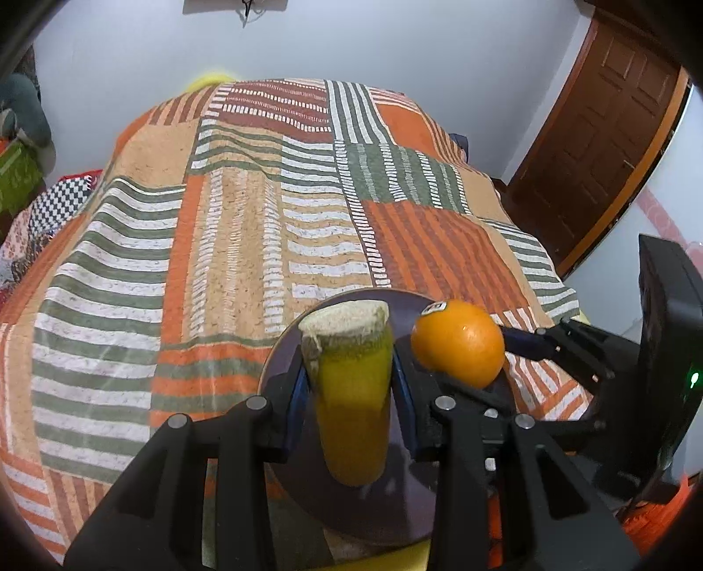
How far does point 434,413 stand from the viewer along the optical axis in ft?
0.24

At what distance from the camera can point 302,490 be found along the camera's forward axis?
0.12 meters

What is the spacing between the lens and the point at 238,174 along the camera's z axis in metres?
0.25

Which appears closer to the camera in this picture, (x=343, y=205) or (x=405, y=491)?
(x=405, y=491)

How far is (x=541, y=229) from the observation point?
1635 mm

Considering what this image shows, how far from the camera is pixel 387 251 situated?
267mm

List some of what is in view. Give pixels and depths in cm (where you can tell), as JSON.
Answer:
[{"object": "orange", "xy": [459, 347], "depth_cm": 13.6}, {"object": "brown door", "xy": [606, 145]}, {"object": "dark purple plate", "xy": [395, 496], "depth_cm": 13.3}]

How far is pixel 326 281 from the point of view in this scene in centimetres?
22.6

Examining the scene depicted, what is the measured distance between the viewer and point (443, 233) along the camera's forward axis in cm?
30.8

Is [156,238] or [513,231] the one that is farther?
[513,231]

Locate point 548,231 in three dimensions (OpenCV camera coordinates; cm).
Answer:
(143.1, -37.9, 157.8)

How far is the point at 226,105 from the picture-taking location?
294 millimetres

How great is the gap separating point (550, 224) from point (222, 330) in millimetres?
2116

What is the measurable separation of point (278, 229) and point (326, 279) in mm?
63

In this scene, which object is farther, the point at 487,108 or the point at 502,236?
the point at 487,108

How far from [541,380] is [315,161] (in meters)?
0.38

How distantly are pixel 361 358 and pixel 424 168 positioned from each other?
0.37 metres

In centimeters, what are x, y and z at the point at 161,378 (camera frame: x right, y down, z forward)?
(-13.5, 6.7, 14.7)
